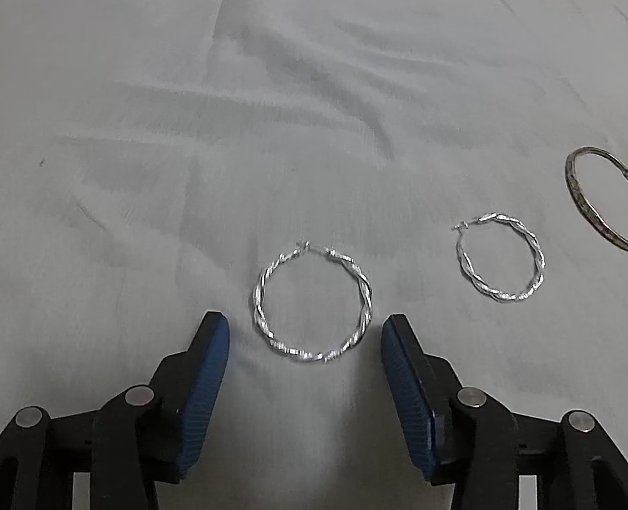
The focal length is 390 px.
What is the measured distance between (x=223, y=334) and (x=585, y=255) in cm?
15.1

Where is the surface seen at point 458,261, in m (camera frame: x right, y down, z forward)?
(0.053, 0.003, 0.135)

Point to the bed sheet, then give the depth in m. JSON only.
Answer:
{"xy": [297, 48], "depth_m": 0.189}

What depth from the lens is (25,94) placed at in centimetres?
16.9

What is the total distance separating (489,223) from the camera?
0.144 m

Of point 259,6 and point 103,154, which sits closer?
point 103,154

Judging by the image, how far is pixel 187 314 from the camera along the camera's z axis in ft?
0.394

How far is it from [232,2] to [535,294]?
0.245 meters

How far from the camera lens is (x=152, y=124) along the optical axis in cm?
15.7

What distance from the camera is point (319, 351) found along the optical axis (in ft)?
0.386

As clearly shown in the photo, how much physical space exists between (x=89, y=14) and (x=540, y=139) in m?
0.316

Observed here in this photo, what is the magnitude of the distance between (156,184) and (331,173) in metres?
0.070

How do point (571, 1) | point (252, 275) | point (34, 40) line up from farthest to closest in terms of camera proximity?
point (571, 1) > point (34, 40) > point (252, 275)

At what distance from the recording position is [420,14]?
0.731 ft

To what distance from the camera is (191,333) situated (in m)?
0.117

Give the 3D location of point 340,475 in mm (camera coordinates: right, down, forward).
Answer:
(8, 65, 100)

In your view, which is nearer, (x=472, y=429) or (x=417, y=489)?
(x=472, y=429)

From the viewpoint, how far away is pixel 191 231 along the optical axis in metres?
0.134
